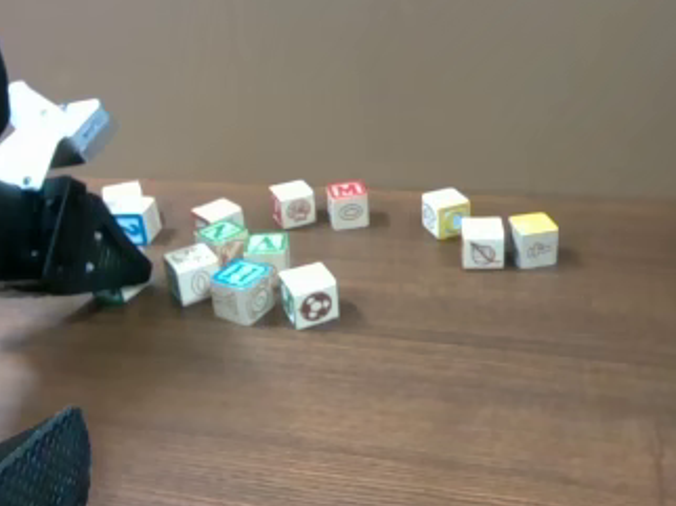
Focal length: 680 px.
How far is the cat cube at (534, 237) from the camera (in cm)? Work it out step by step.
Actual size ≈ 3.9 cm
Endpoints: (531, 213), (539, 265)
Apparent size = √((539 - 531)² + (265 - 213)²) = 53 px
Depth = focal length × actual size / apparent size = 680 × 3.9 / 53 = 50.0 cm
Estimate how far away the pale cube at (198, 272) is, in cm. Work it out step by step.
Actual size ≈ 3.7 cm
Endpoints: (168, 282), (220, 265)
Apparent size = √((220 - 168)² + (282 - 265)²) = 55 px
Depth = focal length × actual size / apparent size = 680 × 3.7 / 55 = 45.7 cm
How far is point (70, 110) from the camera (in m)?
0.440
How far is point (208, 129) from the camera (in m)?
0.658
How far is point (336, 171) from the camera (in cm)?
65.6
